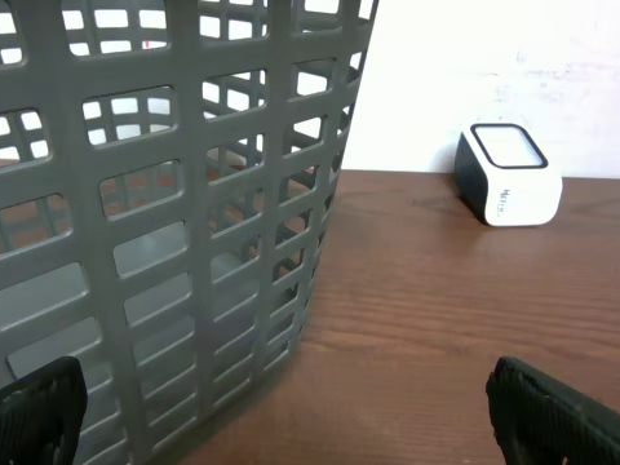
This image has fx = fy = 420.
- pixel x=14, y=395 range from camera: 7.1cm
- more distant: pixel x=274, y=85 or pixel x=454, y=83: pixel x=454, y=83
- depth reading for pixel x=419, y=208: 52.5cm
